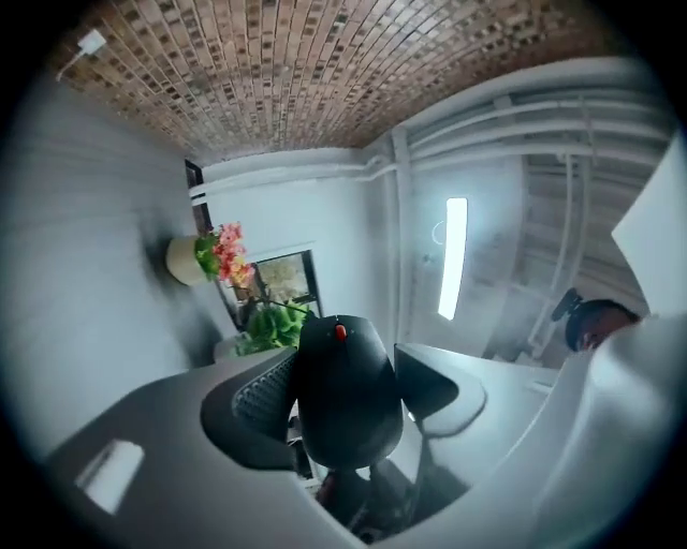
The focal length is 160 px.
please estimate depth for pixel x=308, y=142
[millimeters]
About 1664 mm.
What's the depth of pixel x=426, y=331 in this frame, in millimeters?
I'd estimate 2713 mm.
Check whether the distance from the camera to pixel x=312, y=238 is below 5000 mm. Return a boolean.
true
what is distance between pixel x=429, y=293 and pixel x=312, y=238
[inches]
Around 81.0 in, point to point.
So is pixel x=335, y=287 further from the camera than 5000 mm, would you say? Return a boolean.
false
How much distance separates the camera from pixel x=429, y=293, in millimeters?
Somewhere near 2483 mm.
